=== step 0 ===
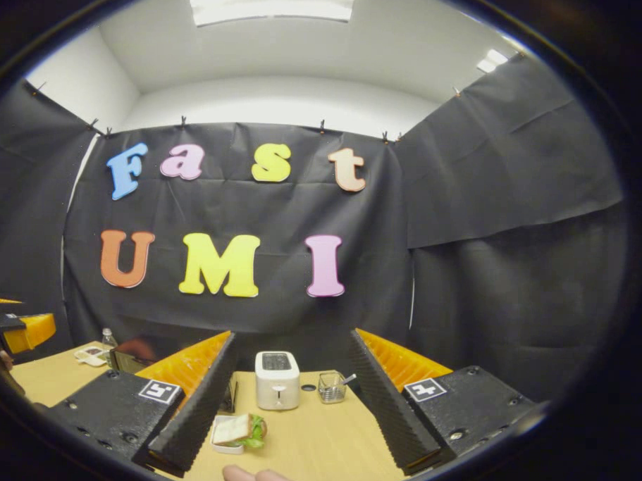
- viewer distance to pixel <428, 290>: 965 mm
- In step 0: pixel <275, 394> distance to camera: 477 mm
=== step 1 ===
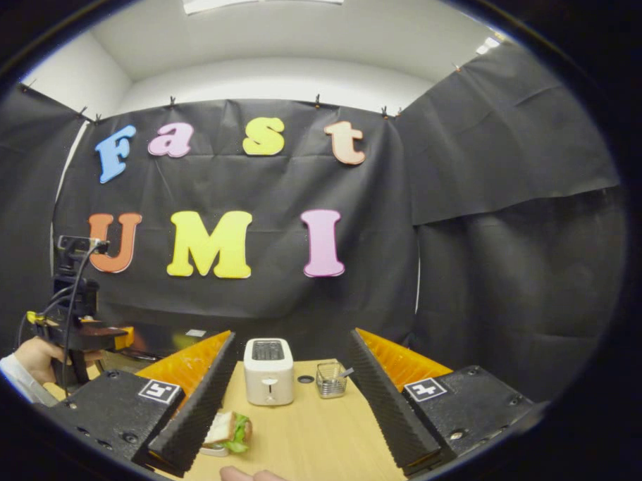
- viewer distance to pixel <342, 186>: 991 mm
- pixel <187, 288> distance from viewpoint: 788 mm
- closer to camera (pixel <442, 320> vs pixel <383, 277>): pixel <442, 320>
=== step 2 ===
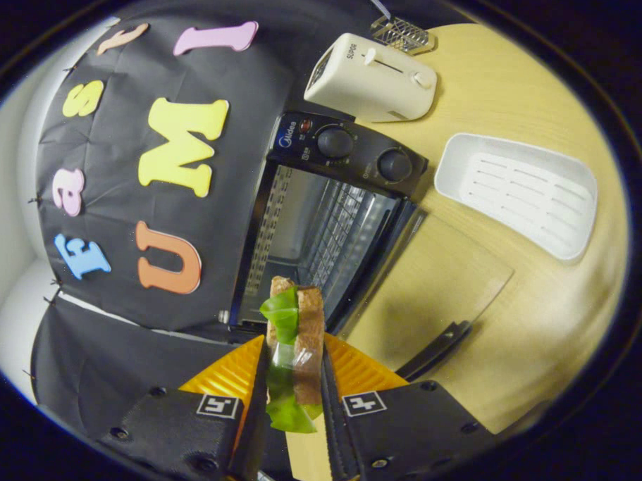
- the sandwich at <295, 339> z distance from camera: 109 mm
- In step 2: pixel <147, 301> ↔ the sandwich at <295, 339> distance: 1088 mm
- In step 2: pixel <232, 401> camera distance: 56 mm
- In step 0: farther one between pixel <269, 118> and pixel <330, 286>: pixel <269, 118>
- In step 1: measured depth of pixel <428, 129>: 881 mm
